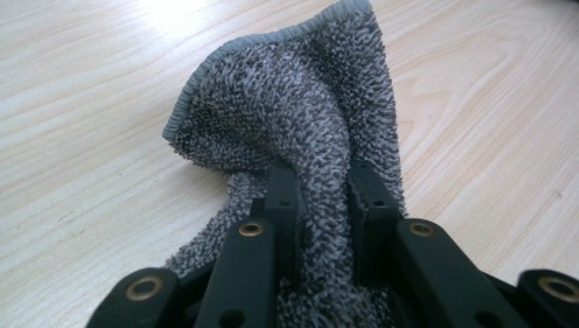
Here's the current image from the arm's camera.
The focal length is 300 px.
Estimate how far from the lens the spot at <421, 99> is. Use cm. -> That's 19.4 cm.
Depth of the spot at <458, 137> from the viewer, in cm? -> Somewhere near 18.5 cm.
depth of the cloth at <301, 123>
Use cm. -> Around 8.9 cm.
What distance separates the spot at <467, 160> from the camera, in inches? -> The depth is 7.0 in.
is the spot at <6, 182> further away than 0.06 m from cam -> yes
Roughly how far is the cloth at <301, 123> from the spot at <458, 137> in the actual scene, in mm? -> It's about 140 mm.
